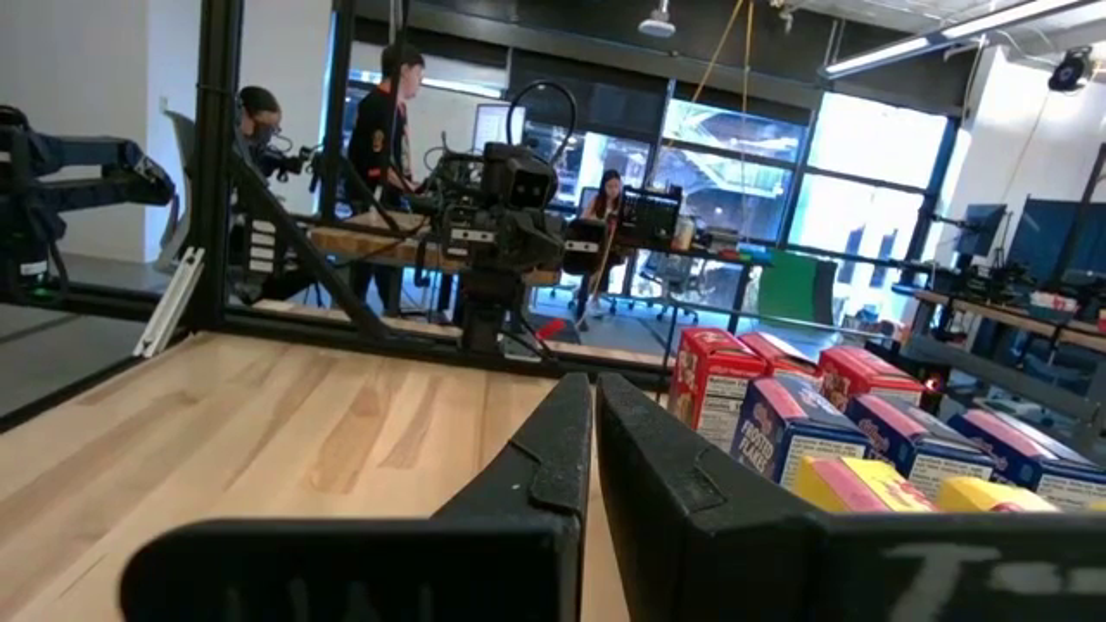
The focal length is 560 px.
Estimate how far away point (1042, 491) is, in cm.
27.7
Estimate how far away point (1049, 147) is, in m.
4.032
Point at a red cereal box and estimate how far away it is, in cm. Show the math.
Location: (769, 353)
Edge pixels: (738, 339), (822, 381)
Apparent size = √((822 − 738)² + (381 − 339)²) = 94 px
Real size ≈ 6.5 cm
Depth = focal length × real size ÷ apparent size = 560 × 6.5 ÷ 94 = 38.7 cm
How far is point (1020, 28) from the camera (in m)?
3.987
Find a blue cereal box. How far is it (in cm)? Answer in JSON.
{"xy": [1039, 465], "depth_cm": 27.9}
